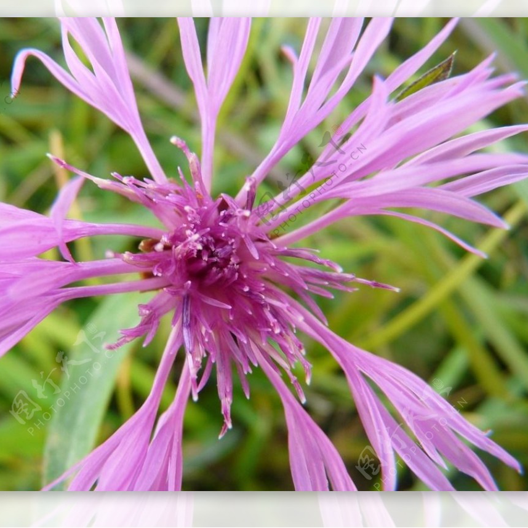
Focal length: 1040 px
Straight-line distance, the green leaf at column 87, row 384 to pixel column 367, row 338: 0.03 metres.
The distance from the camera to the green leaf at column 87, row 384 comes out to 0.09 metres.
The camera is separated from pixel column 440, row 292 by 0.10 metres.
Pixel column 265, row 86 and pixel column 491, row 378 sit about 0.04 metres from each other.
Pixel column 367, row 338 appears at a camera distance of 0.11 metres.
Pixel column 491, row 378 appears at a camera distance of 0.10 metres.
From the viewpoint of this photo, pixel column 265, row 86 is 0.11 metres away.
